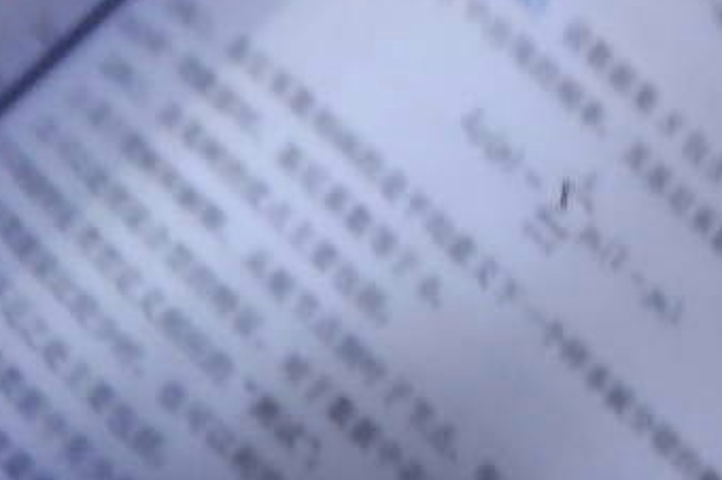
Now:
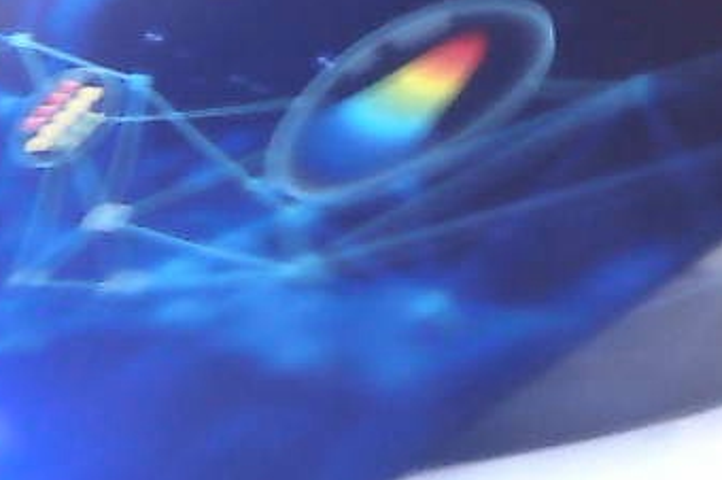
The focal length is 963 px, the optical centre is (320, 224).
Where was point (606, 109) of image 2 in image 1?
out of view
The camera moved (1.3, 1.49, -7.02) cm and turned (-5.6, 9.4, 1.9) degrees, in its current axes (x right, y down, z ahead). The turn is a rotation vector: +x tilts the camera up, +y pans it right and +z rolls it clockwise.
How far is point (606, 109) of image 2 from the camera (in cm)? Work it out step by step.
Match in image 1: out of view, so can't triangulate
Depth ≈ 20.0 cm
